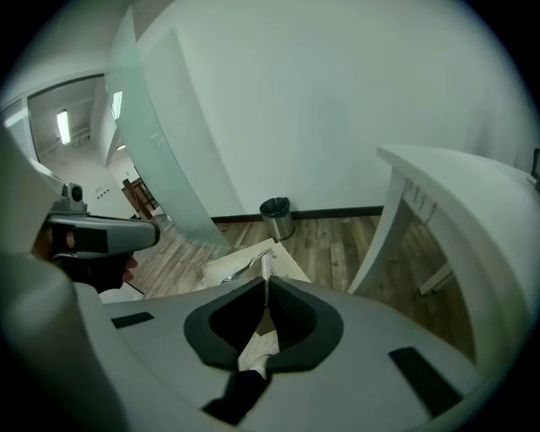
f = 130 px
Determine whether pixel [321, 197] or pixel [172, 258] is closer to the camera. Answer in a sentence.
That's pixel [321, 197].

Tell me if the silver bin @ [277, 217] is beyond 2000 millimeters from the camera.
No.

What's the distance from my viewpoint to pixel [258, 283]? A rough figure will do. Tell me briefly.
Around 95 millimeters.

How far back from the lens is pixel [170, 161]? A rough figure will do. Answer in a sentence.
Its depth is about 731 millimeters.

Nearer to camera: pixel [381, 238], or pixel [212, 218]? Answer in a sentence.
It looks like pixel [381, 238] is nearer.

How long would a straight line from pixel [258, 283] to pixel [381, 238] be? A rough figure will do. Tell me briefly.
About 329 millimeters, straight-line.

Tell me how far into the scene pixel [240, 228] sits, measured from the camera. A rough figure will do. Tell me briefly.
1372 millimeters from the camera.

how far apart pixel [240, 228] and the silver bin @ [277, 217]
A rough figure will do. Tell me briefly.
approx 590 millimeters

